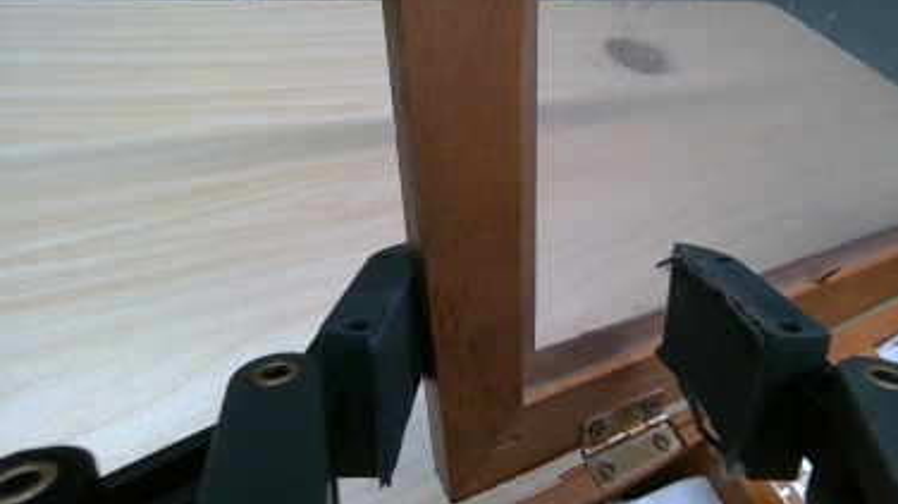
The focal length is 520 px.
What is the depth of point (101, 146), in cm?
20.3
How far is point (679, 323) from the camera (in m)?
0.095
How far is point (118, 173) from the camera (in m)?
0.197
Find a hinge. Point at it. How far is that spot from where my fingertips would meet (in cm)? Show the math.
Where the fingertips would meet: pixel (550, 292), depth ≈ 11.4 cm
Hinge: pixel (631, 438), depth ≈ 10.5 cm
Ahead = object depth − fingertip depth = 10.5 − 11.4 = -0.9 cm
Right of the fingertips ≈ 1.6 cm
Down from the fingertips ≈ 2.9 cm
Total distance = √(ahead² + right² + down²) = √((-0.9)² + 1.6² + 2.9²) = 3.4 cm
